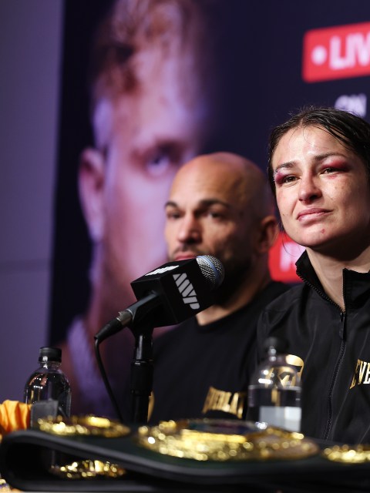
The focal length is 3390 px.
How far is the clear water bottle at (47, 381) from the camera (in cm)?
458.3
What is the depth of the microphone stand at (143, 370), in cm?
430.4
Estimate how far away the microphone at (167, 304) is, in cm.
431.2
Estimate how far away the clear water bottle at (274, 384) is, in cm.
420.4
